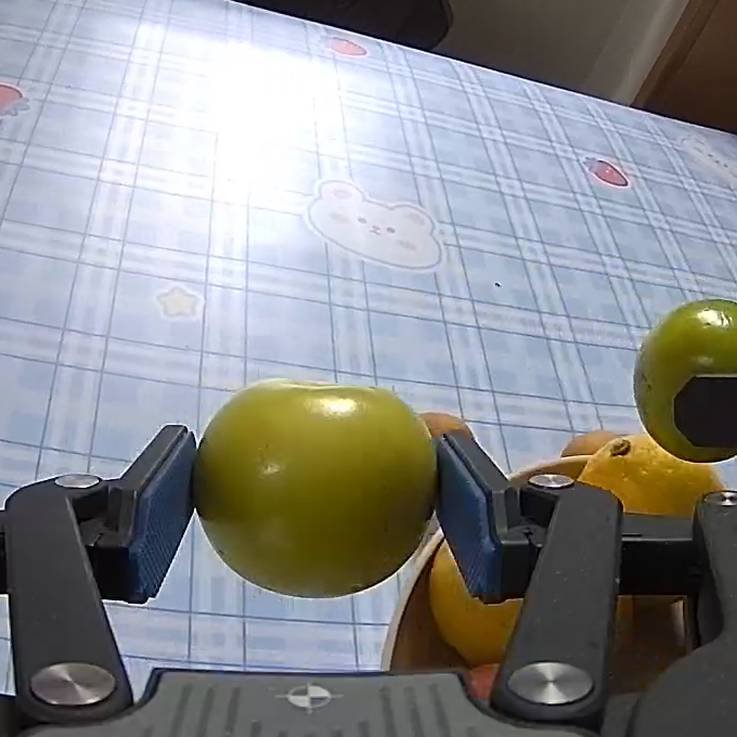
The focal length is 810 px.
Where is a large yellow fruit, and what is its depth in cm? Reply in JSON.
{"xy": [312, 479], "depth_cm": 13.1}
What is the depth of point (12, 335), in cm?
27.6
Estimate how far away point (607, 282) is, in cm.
40.4
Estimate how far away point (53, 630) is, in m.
0.07
